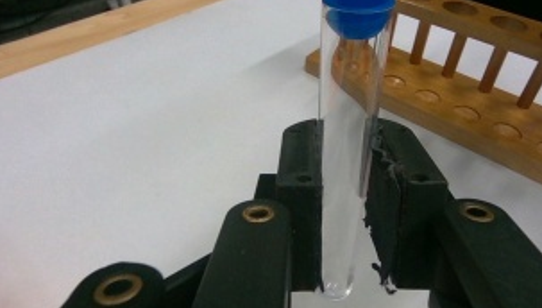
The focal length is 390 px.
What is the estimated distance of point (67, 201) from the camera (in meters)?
0.235

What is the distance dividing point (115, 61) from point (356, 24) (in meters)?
0.321

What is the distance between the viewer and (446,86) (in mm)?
291

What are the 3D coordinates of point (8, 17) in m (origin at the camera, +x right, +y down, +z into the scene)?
(-1.080, -0.567, 1.673)

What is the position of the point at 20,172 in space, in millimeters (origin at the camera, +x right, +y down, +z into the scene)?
(-152, 11, 251)

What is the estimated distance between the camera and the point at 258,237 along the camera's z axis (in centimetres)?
6.7

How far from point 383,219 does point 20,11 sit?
6.723 ft

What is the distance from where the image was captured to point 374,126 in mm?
76

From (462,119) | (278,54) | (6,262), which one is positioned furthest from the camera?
(278,54)

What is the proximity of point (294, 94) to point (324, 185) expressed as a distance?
0.231 metres

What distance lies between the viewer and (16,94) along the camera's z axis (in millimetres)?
307

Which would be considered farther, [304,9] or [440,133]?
[304,9]

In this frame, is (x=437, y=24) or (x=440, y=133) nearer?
(x=437, y=24)

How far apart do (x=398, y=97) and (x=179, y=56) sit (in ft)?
0.631

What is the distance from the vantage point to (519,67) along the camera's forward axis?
13.28 inches

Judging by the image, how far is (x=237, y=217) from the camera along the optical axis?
0.072 m

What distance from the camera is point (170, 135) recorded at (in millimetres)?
275

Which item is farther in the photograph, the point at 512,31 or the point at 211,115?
the point at 211,115

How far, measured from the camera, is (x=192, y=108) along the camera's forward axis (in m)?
0.295

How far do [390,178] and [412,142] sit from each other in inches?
0.55

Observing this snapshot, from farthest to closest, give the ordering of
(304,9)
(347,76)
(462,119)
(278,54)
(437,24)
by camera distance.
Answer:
(304,9)
(278,54)
(462,119)
(437,24)
(347,76)

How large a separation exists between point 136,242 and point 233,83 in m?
0.153

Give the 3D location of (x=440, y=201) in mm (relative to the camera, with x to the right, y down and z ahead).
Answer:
(33, 9, 72)
